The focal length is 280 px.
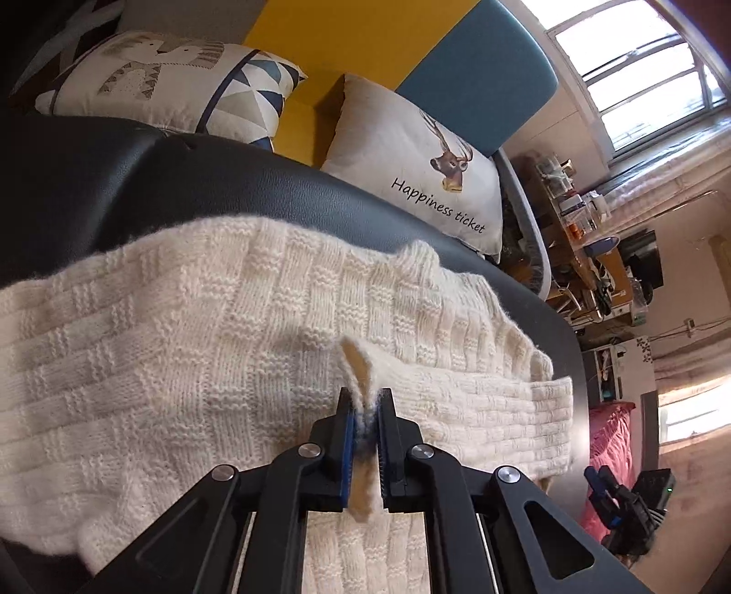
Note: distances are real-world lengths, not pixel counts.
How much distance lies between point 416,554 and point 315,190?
0.921 feet

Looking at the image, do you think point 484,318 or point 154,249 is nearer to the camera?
point 154,249

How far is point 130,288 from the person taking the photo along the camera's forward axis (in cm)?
10.2

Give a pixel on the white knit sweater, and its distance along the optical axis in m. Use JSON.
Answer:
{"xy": [205, 338], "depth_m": 0.123}

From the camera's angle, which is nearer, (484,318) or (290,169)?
(290,169)

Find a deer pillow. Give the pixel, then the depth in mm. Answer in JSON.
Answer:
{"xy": [411, 168], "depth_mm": 486}

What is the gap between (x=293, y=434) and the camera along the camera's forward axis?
137 millimetres

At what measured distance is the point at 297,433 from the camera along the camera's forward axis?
0.451ft

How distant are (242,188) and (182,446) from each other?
0.539ft

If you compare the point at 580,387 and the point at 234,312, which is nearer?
the point at 234,312

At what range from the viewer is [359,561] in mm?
126

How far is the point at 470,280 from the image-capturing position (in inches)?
10.55

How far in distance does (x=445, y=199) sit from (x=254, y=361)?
0.546m

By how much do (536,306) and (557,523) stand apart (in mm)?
455

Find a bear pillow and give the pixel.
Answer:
(155, 77)

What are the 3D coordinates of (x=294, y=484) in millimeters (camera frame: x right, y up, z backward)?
(-18, -43, -64)

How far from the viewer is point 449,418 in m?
0.194

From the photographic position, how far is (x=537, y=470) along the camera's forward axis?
25.2 cm

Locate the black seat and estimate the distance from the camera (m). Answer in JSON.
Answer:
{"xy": [192, 182], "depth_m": 0.147}

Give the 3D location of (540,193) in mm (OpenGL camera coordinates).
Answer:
(738, 533, -928)

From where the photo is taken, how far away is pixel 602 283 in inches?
48.43
